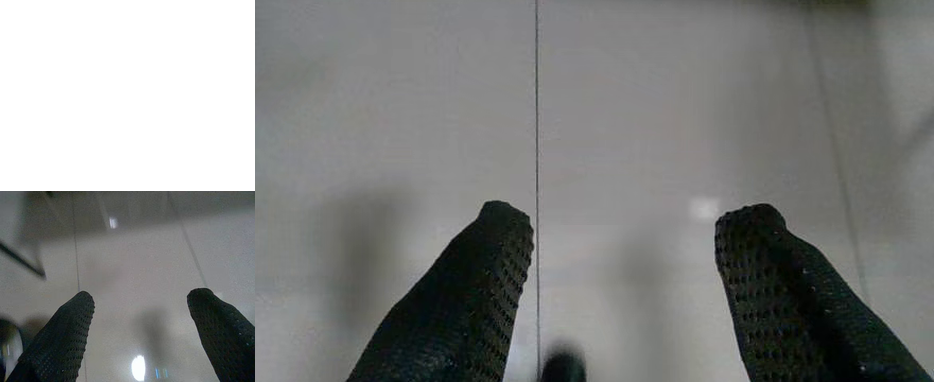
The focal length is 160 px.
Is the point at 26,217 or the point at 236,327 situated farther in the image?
the point at 26,217

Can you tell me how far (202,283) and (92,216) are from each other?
2.212 feet

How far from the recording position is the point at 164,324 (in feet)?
2.099

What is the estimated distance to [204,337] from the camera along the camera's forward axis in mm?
84

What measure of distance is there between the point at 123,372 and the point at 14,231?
946 millimetres

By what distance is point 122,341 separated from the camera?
636 mm

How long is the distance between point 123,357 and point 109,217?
709 millimetres

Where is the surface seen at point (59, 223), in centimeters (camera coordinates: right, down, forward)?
(-38.9, -35.6, 89.8)

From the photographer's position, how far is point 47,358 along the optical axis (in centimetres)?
5.4

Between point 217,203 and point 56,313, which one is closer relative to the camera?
point 56,313

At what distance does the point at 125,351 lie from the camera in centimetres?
62.2

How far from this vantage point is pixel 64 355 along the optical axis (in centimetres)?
6.2

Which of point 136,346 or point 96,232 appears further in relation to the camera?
point 96,232

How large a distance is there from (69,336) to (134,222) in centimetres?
87.1

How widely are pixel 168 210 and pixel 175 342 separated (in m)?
0.672

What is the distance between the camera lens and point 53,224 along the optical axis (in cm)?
89.9

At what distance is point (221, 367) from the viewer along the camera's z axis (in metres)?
0.069

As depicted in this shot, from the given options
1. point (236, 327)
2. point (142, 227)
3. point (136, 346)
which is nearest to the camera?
point (236, 327)

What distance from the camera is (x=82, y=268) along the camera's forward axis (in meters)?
0.781

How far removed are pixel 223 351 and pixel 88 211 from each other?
38.97 inches

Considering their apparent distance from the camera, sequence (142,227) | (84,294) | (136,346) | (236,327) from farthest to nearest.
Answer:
(142,227) > (136,346) > (84,294) > (236,327)

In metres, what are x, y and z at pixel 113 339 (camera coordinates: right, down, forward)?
(-0.062, 0.213, 0.642)

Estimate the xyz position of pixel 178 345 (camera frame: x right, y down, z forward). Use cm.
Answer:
(18.9, 22.4, 60.6)
